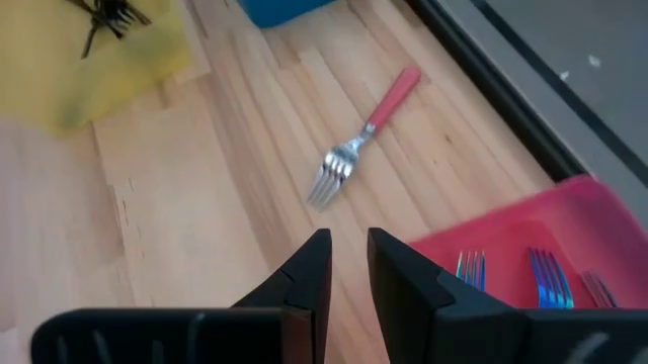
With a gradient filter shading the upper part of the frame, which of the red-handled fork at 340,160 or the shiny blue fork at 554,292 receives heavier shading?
the red-handled fork
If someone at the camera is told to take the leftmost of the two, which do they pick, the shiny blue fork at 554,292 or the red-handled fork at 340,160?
the red-handled fork
